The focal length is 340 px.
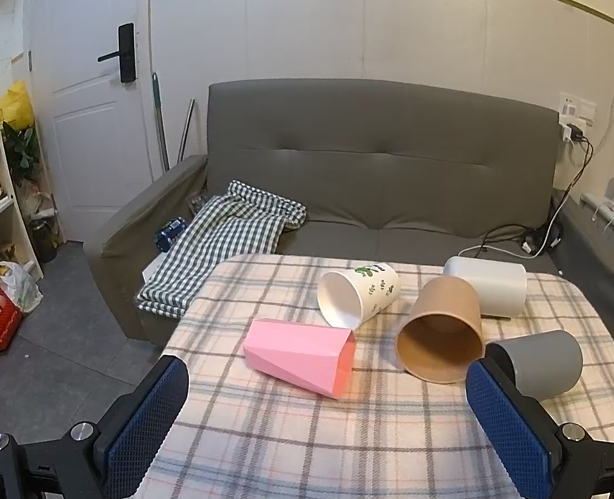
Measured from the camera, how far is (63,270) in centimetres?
144.1

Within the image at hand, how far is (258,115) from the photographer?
1017mm

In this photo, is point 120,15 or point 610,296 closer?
point 610,296

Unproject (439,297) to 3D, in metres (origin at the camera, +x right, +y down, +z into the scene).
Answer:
(0.127, 0.046, 0.308)

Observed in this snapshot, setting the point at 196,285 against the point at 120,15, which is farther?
the point at 120,15

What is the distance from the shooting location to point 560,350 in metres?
0.245

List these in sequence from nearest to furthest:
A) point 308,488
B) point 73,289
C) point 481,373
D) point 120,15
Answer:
point 481,373 → point 308,488 → point 120,15 → point 73,289

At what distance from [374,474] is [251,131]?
3.328 ft

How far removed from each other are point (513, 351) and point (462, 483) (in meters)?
0.124

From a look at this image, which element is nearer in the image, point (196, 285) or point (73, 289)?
point (196, 285)

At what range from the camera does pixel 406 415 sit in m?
0.277

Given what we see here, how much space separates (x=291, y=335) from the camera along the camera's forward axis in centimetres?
29.9

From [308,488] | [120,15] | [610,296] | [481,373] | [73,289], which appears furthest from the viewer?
[73,289]

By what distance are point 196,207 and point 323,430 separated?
92.1 cm

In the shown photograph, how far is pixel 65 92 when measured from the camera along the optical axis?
1.209 metres

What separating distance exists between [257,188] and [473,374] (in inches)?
40.36

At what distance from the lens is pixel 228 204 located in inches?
38.63

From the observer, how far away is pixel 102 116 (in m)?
1.241

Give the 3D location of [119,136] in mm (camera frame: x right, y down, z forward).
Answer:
(-830, -500, 1278)

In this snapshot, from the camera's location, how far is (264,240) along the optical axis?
876 mm

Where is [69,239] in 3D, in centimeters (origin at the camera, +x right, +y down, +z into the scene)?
(-142.5, -7.4, 167.1)

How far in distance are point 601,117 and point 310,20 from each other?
1.092 meters

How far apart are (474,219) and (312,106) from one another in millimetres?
610
